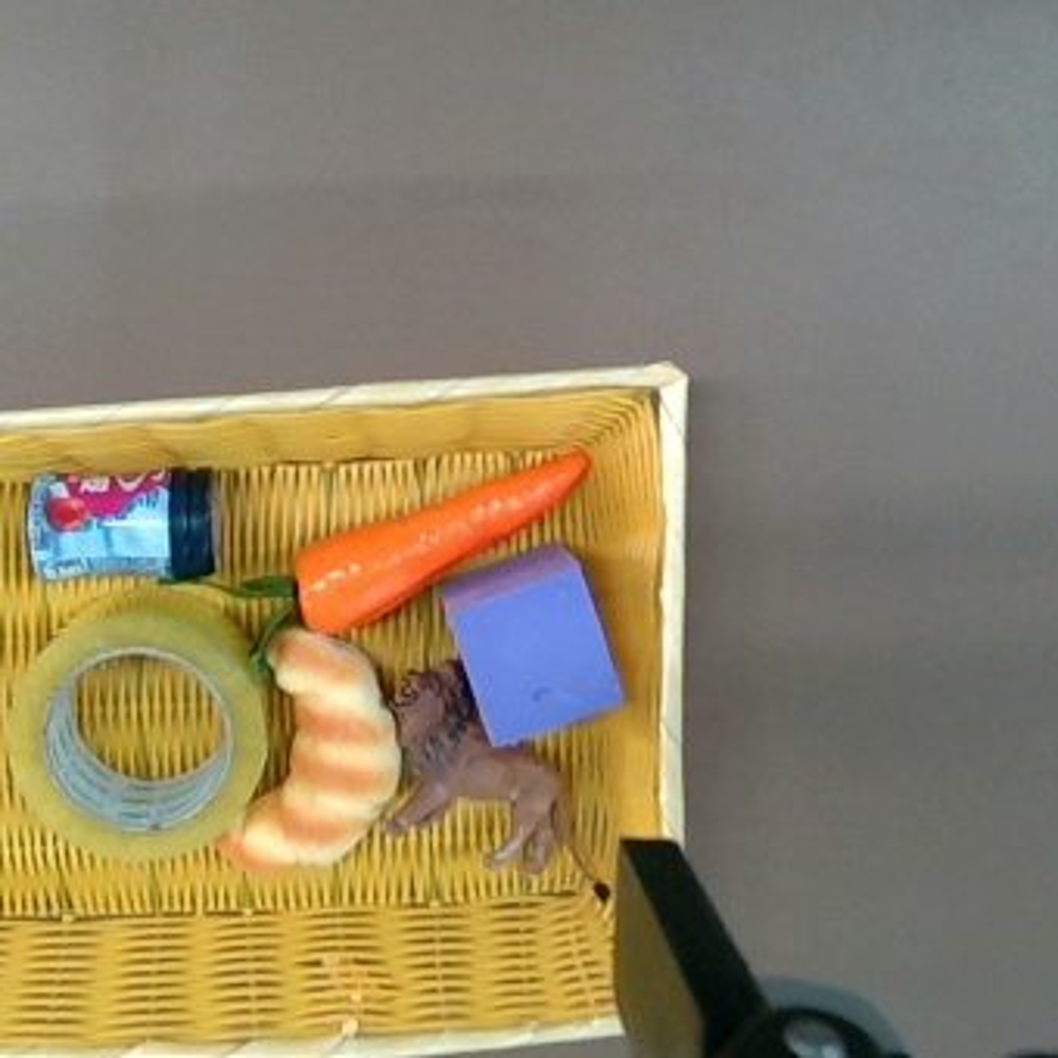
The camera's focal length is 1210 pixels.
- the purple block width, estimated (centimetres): 6
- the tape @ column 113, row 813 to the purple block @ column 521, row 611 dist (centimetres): 20
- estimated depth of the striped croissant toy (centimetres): 54
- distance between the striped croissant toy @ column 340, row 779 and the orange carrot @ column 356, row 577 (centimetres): 9
